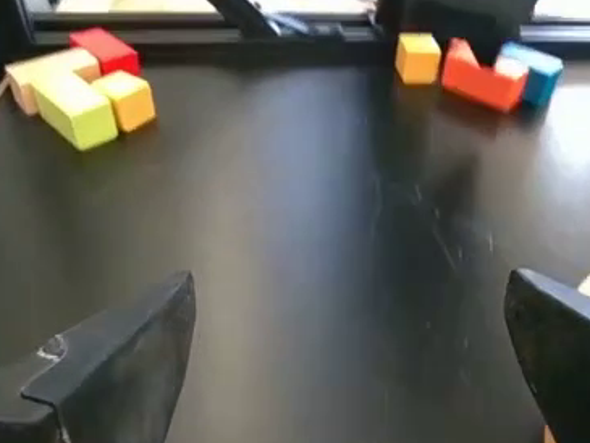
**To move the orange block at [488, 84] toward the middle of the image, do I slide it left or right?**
Left.

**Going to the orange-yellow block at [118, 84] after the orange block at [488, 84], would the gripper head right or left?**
Left.

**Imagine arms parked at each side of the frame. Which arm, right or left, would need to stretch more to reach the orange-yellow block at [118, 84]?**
Right.

